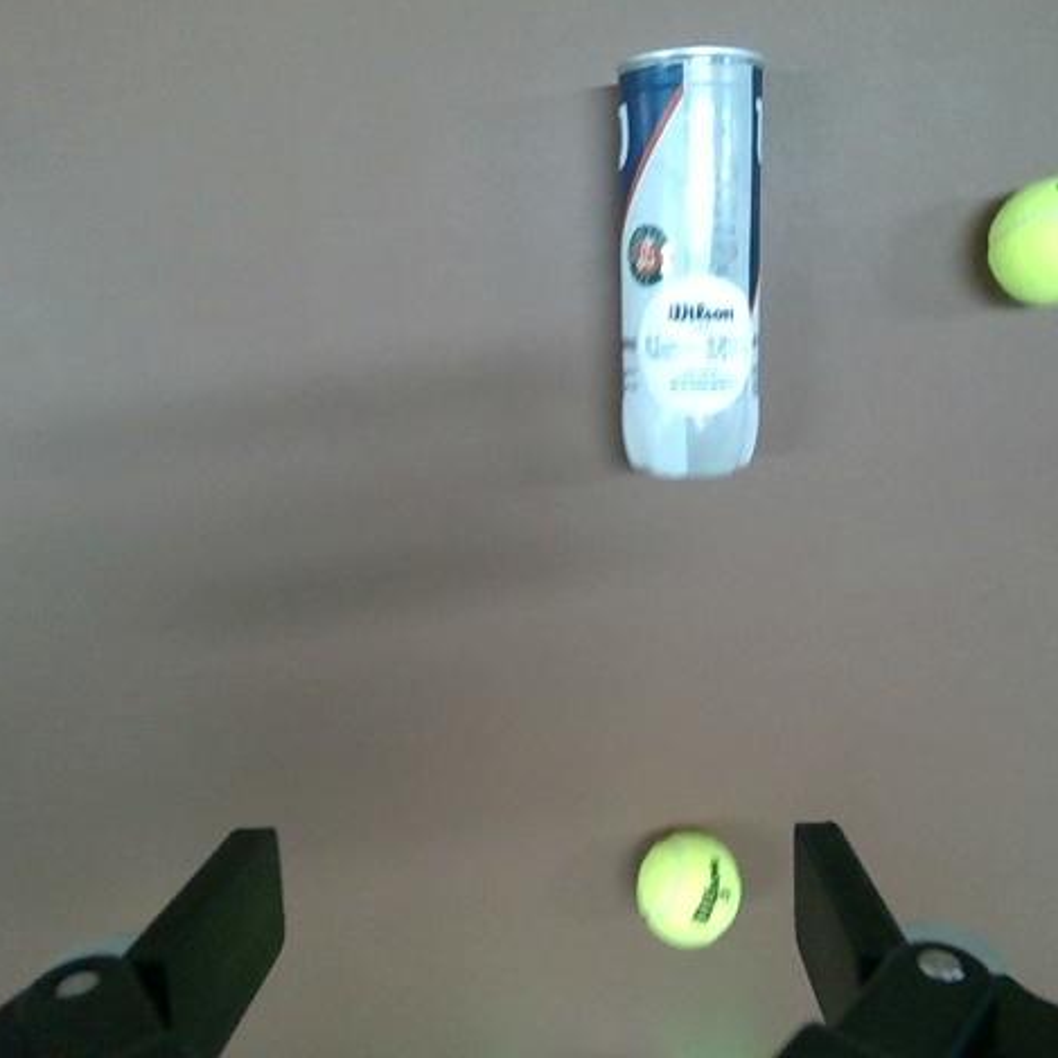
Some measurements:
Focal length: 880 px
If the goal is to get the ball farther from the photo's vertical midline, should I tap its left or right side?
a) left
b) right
a

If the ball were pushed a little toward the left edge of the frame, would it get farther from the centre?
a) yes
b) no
b

